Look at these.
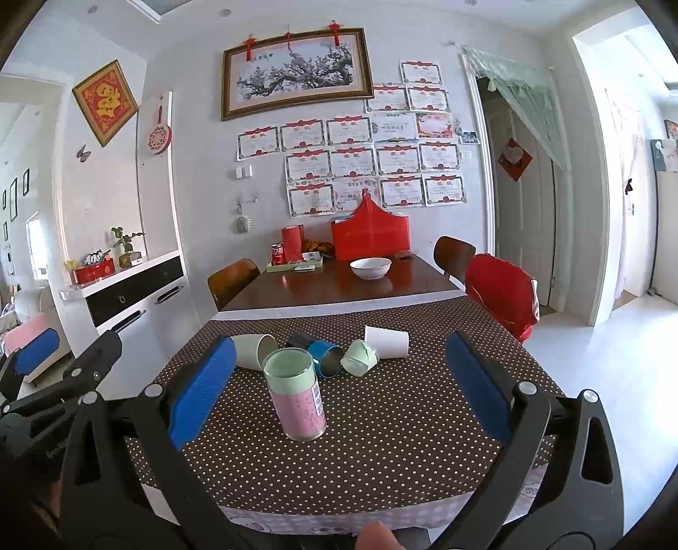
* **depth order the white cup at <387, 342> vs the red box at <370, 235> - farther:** red box
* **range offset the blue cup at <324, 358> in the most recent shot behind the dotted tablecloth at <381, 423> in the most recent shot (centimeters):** 11.4
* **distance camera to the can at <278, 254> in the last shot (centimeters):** 145.9
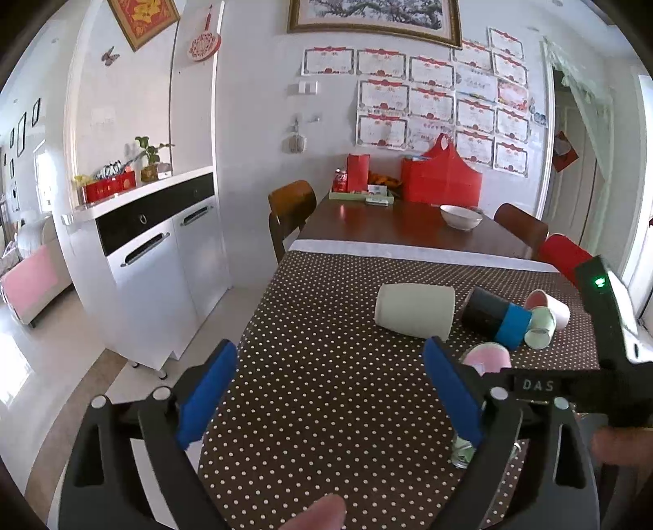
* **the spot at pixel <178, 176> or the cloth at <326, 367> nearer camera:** cloth at <326, 367>
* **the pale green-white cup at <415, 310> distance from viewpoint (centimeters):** 32.2
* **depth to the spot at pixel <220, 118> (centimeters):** 122.0
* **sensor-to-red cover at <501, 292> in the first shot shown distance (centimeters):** 74.9
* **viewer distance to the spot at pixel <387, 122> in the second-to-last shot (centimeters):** 145.4
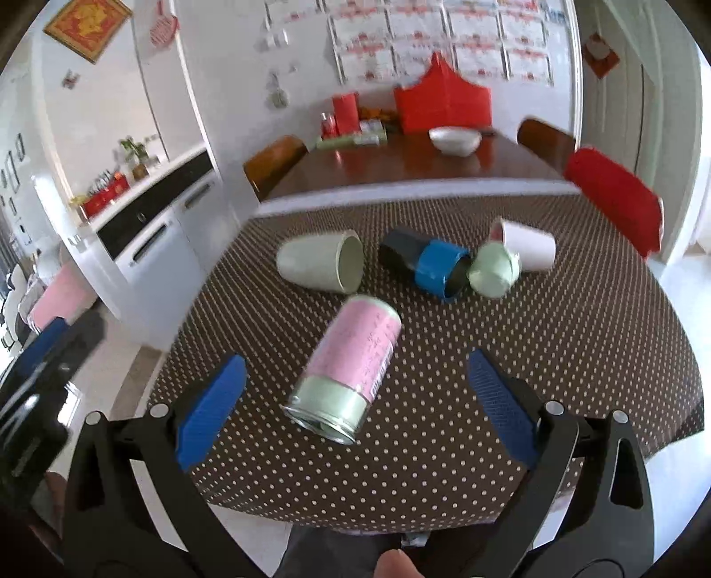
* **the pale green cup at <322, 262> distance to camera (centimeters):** 34.3
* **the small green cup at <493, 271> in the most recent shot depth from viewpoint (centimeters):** 30.4
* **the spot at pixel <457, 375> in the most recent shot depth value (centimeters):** 26.3
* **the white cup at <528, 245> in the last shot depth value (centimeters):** 31.0
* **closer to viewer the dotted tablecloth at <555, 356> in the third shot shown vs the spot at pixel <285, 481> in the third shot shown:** spot at pixel <285, 481> in the third shot shown
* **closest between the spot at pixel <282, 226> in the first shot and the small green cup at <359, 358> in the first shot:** small green cup at <359, 358> in the first shot
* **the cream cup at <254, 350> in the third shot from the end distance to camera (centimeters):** 48.3
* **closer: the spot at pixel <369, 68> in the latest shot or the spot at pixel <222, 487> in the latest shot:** spot at pixel <222, 487> in the latest shot
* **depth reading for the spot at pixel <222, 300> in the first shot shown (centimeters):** 107.5
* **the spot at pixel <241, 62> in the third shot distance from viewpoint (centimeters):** 103.3
